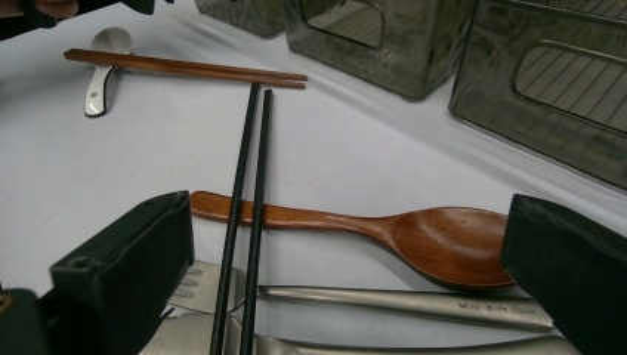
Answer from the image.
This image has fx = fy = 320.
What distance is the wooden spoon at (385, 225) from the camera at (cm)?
15.5cm

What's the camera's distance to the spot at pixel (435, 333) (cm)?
13.0cm

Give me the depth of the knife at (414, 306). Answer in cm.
13.5cm

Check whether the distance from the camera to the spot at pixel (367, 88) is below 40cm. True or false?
true

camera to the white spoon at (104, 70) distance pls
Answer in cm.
30.4cm

